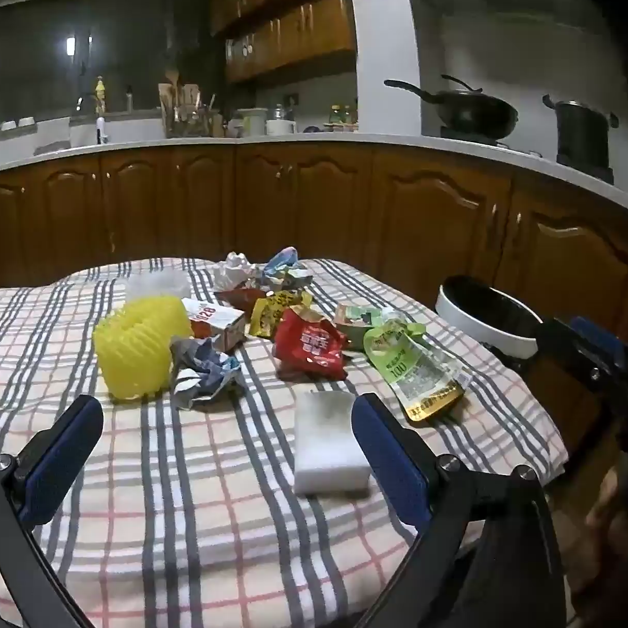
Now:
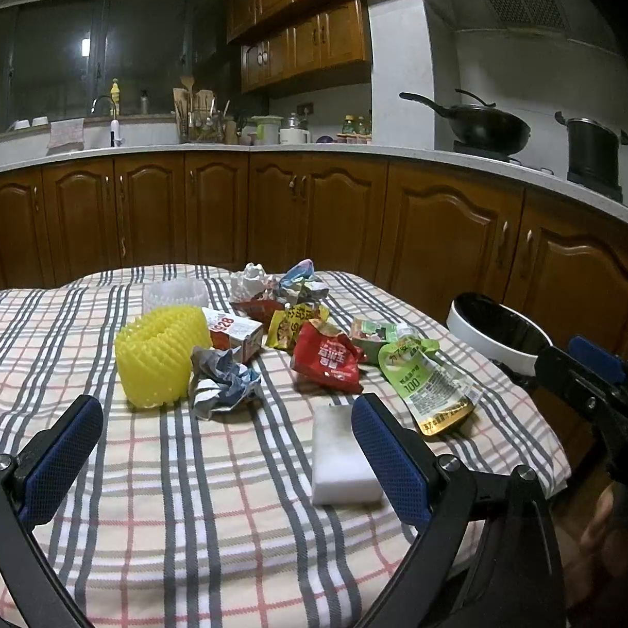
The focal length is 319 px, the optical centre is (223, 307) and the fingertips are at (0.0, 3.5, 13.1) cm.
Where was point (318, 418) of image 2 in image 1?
[300, 405]
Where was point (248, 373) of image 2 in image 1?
[229, 361]
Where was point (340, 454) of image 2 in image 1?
[323, 443]
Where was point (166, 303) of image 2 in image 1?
[147, 295]
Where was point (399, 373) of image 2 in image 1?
[385, 357]
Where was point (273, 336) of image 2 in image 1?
[256, 324]
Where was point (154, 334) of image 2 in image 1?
[132, 325]
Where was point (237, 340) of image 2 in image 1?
[218, 329]
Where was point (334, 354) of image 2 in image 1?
[316, 340]
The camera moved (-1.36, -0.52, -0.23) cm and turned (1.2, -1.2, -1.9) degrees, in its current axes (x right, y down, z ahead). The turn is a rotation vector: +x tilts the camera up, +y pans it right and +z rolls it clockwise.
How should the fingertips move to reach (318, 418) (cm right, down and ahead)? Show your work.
In image 1: (300, 405)
Lens distortion: too large to triangulate
Depth ≈ 22.4 cm
Right of the camera ≈ 7.2 cm
Down from the camera ≈ 8.4 cm
From the fingertips = (right, down, depth) - fingertips = (7.2, 8.4, 22.4) - (0.0, 3.5, 13.1) = (7.2, 4.9, 9.3) cm
Between the fingers? no
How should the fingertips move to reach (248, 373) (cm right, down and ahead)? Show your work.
In image 1: (229, 361)
Lens distortion: too large to triangulate
Depth ≈ 28.3 cm
Right of the camera = (x - centre x) * depth / focal length = (248 - 223) * 28.3 / 319 = 2.2 cm
Down from the camera = (y - centre y) * depth / focal length = (373 - 307) * 28.3 / 319 = 5.9 cm
From the fingertips = (right, down, depth) - fingertips = (2.2, 5.9, 28.3) - (0.0, 3.5, 13.1) = (2.2, 2.4, 15.2) cm
Between the fingers? no
